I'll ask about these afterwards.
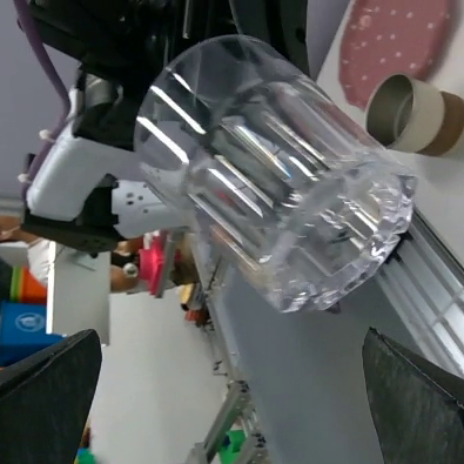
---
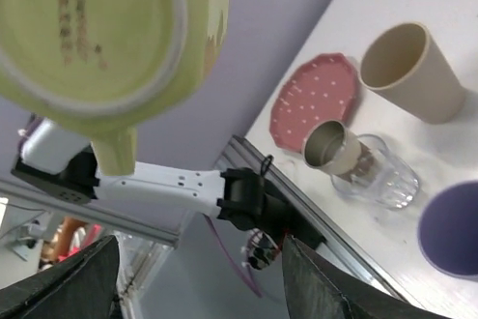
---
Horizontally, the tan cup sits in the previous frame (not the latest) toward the right.
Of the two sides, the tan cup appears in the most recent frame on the right.
